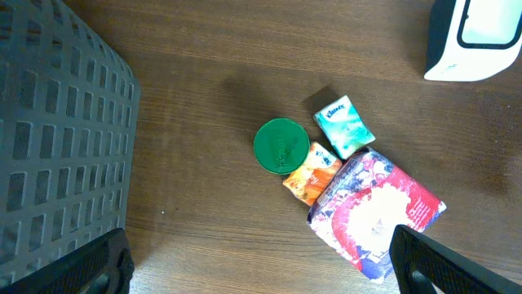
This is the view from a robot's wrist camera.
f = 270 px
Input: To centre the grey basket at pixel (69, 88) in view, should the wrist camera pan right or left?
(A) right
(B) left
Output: (B) left
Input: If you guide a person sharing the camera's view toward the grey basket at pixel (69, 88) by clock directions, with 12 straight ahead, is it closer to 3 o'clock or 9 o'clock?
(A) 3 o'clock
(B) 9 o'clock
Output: (B) 9 o'clock
